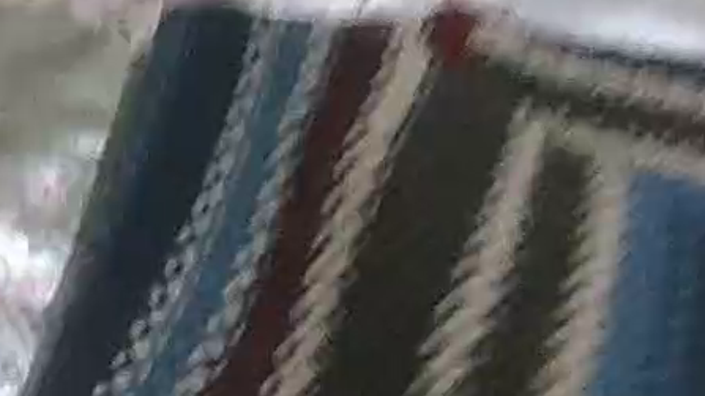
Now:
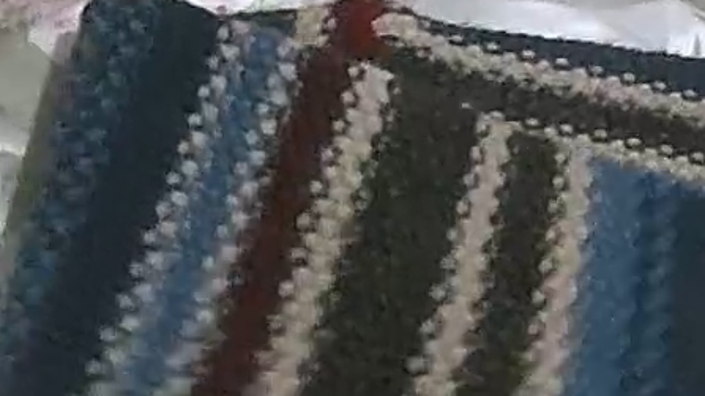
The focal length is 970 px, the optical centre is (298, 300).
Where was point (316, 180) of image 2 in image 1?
moved
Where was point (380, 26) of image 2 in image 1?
[477, 36]
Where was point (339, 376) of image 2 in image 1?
moved
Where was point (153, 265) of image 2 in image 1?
moved
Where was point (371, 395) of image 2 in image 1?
moved
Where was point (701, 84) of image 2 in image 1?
out of view
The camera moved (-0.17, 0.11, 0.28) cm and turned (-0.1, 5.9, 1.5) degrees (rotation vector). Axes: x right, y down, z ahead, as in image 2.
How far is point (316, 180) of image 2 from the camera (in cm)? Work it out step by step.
Match in image 1: it moved, so can't triangulate
Depth by eye ≈ 19.4 cm
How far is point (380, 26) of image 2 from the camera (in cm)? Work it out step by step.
Match in image 1: (477, 36)
Lens distortion: too large to triangulate
Depth by eye ≈ 21.3 cm
